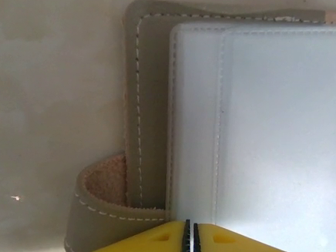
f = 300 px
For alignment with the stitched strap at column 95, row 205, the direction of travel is left.
